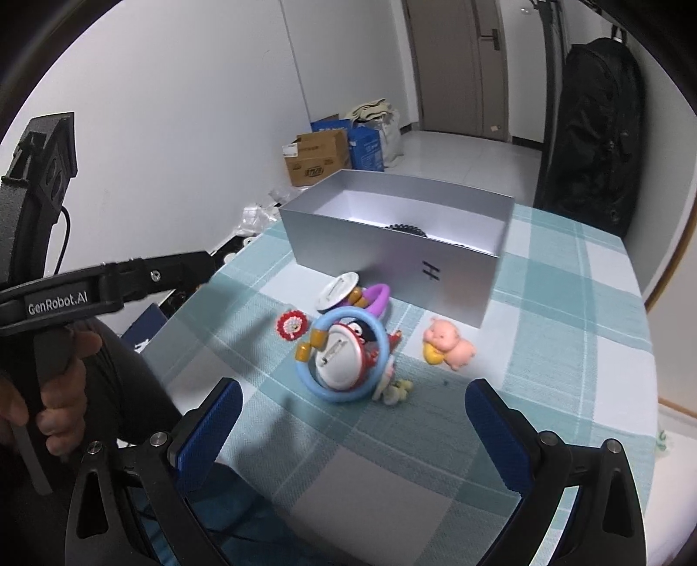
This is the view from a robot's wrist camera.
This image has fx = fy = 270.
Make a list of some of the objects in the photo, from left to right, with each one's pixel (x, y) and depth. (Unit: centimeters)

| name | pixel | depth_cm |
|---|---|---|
| white plastic bag | [255, 218] | 103.2 |
| white plastic bag | [284, 195] | 112.8 |
| red and white badge | [292, 325] | 19.0 |
| brown cardboard box | [312, 157] | 103.6 |
| blue box | [365, 151] | 122.0 |
| purple ring | [377, 295] | 19.6 |
| silver rectangular box | [438, 246] | 15.2 |
| pink pig figurine | [443, 341] | 15.4 |

